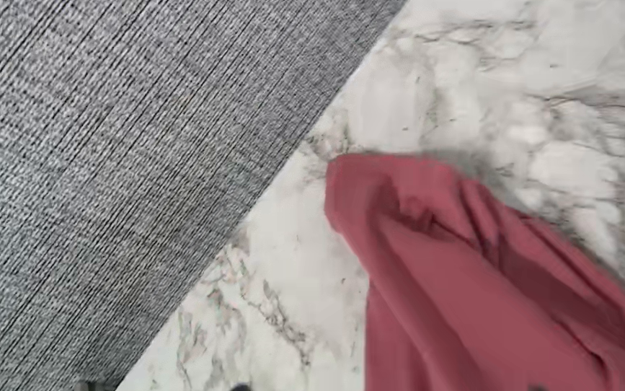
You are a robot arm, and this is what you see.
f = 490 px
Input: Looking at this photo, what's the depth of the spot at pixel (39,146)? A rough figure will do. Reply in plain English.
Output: Depth: 0.49 m.
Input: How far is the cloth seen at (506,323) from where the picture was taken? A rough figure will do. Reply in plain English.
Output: It's 0.26 m away.
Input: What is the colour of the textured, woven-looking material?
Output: Grey
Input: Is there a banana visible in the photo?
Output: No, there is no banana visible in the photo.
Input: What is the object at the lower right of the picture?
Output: A crumpled piece of fabric
